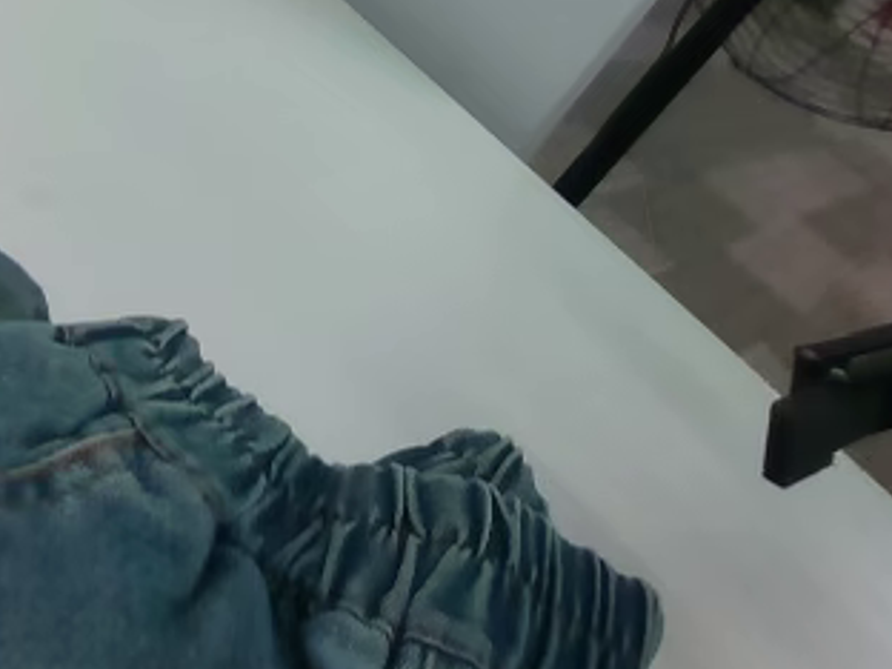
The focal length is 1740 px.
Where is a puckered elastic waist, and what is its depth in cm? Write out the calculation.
Position in the image: (441, 556)
Opposite edges: (118, 381), (645, 668)
Apparent size = √((645 - 118)² + (668 - 381)²) = 600 px
Physical size ≈ 12.5 cm
Distance from the camera = focal length × physical size / apparent size = 1740 × 12.5 / 600 = 36.2 cm
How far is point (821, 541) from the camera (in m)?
0.679
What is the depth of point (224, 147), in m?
0.632
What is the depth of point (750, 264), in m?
3.624
